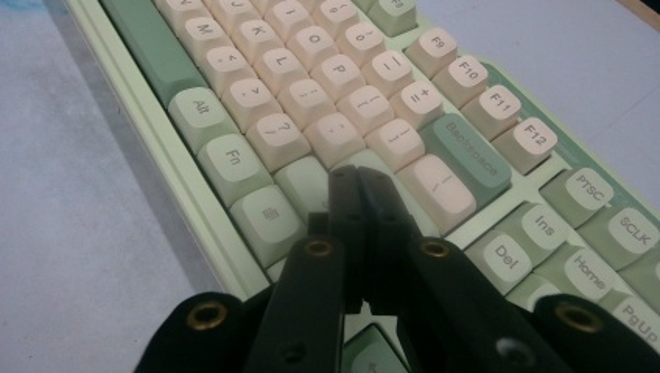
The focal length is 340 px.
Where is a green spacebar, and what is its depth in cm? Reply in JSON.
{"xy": [170, 72], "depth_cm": 12.3}
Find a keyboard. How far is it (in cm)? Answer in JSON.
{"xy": [276, 90], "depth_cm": 13.0}
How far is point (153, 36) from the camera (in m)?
0.13
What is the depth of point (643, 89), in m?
0.23
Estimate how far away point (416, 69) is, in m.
0.15
